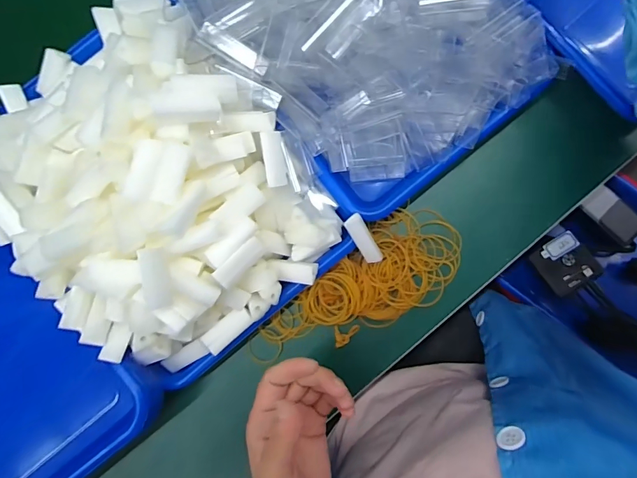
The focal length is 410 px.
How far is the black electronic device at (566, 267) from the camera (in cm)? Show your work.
Edge pixels: (549, 240), (582, 286)
Physical span ≈ 8.3 cm
Apparent span = sqrt((582 - 549)^2 + (286 - 240)^2) = 57 px
Distance from the camera = focal length * physical span / apparent span = 410 * 8.3 / 57 = 59.7 cm
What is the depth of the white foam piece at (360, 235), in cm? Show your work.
Edge pixels: (349, 216), (378, 262)
Physical span ≈ 4.9 cm
Apparent span = sqrt((378 - 349)^2 + (262 - 216)^2) = 54 px
Distance from the camera = focal length * physical span / apparent span = 410 * 4.9 / 54 = 37.2 cm
